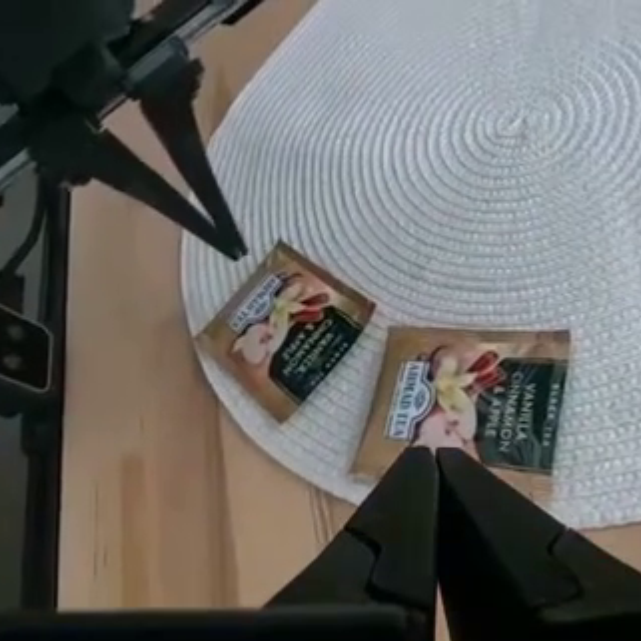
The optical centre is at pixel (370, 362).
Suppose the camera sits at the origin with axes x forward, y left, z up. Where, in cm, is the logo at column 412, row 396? (25.3, -1.2, -1.3)
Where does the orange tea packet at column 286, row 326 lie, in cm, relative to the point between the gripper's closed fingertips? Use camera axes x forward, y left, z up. (18.1, 5.2, 3.4)
